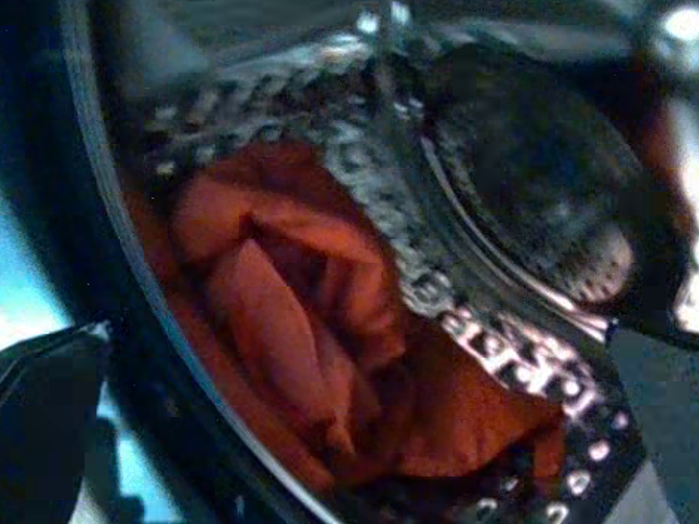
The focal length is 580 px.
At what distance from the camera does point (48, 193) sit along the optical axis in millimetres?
227

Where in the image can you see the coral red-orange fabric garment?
[310,333]

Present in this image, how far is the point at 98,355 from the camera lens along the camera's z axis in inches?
3.69

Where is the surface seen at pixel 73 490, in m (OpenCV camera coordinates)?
(-0.042, 0.035, 0.083)

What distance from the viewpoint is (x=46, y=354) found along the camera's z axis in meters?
0.079

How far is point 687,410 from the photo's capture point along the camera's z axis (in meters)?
0.082

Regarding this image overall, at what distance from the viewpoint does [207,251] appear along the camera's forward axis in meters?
0.258

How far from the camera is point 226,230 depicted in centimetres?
25.7

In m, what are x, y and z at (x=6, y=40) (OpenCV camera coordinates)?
(-0.120, -0.077, 0.196)

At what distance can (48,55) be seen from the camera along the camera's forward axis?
20.9 cm

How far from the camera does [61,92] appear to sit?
220mm
